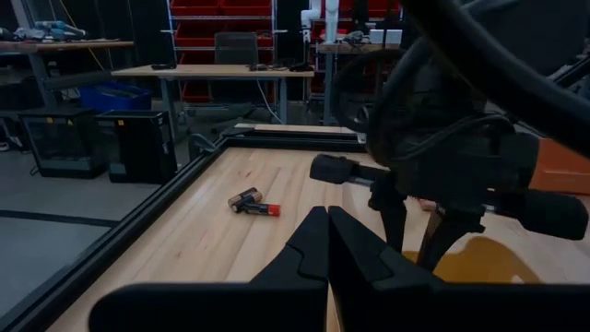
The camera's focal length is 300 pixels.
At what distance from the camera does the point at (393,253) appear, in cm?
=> Depth: 7 cm.
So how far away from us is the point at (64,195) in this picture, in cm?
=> It's roughly 215 cm from the lens.
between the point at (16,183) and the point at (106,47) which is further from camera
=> The point at (106,47) sits farther back.
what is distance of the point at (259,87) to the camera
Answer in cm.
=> I'd estimate 302 cm.
